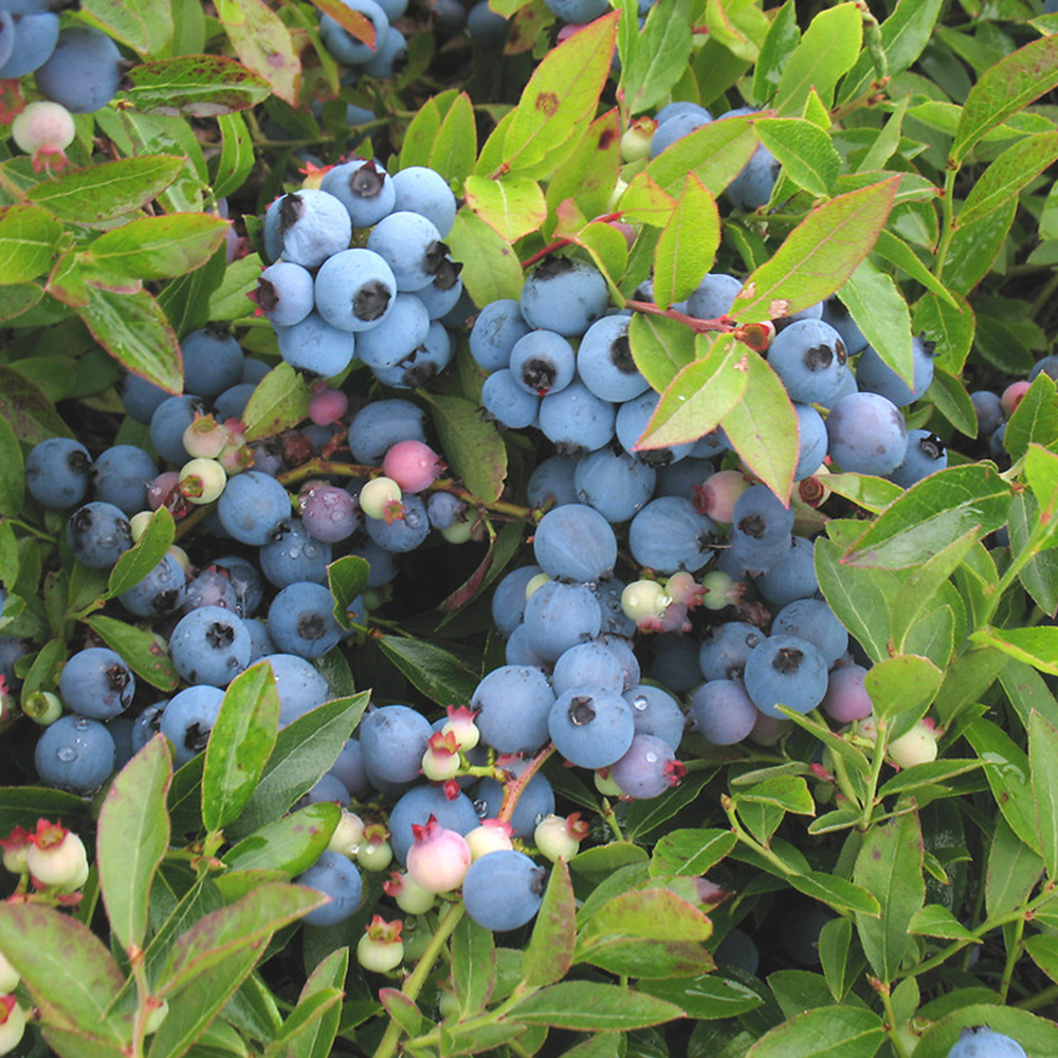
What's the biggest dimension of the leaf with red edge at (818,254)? 2.5 cm.
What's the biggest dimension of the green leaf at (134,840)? 2.3 cm.
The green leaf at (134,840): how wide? Just about 0.8 cm.
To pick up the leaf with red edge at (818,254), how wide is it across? Just about 0.9 cm.
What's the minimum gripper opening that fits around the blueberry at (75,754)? Best guess: 1.1 cm.
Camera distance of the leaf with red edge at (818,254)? About 18.9 cm.
